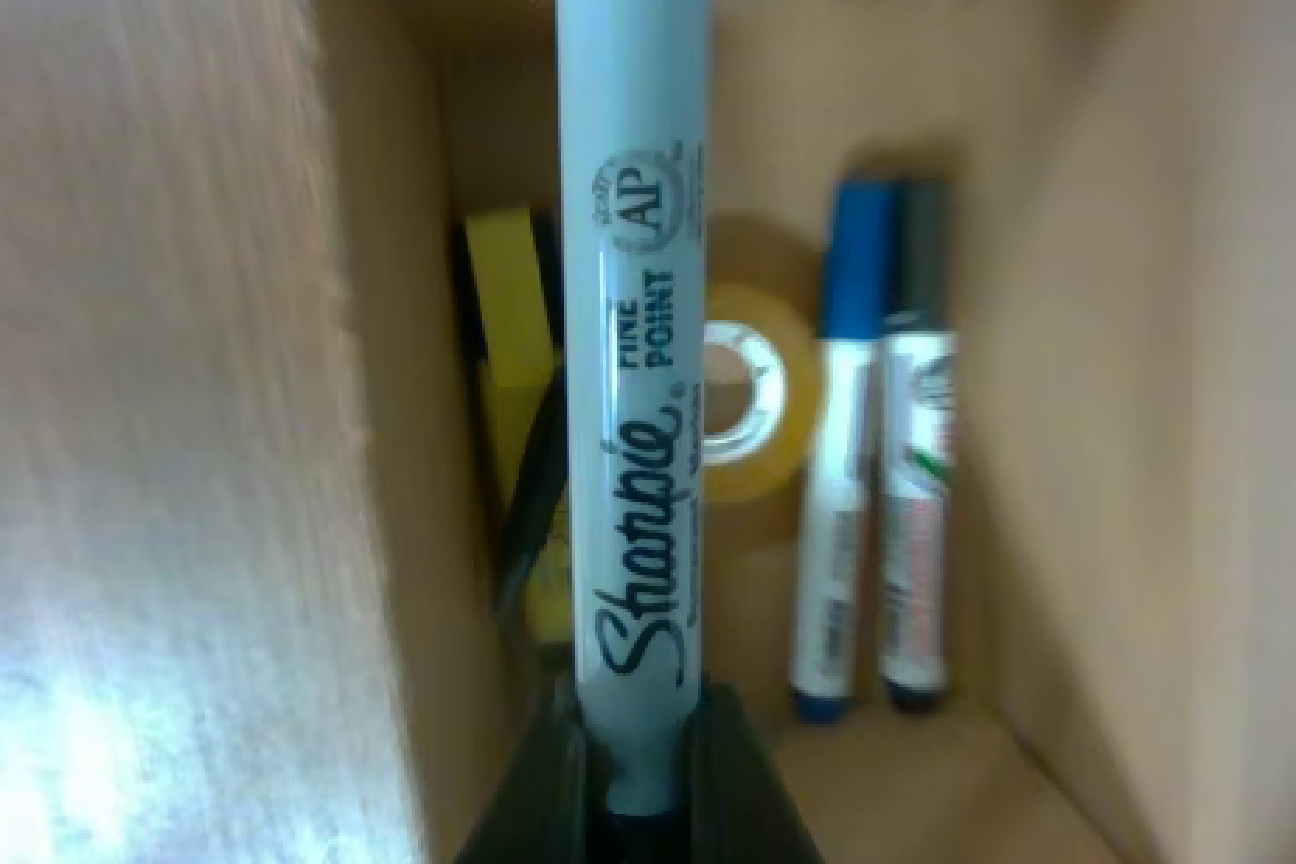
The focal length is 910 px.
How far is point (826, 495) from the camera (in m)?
0.23
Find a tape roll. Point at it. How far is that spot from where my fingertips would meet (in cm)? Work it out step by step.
Where the fingertips would meet: at (643, 730), depth ≈ 9.5 cm
Tape roll: at (756, 453), depth ≈ 22.6 cm
Forward = object depth - fingertip depth = 22.6 - 9.5 = 13.1 cm
Right of the fingertips ≈ 2.8 cm
Down from the fingertips ≈ -2.1 cm
Distance = √(forward² + right² + down²) = √(13.1² + 2.8² + (-2.1)²) = 13.6 cm
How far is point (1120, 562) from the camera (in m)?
0.18
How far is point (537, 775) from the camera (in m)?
0.07
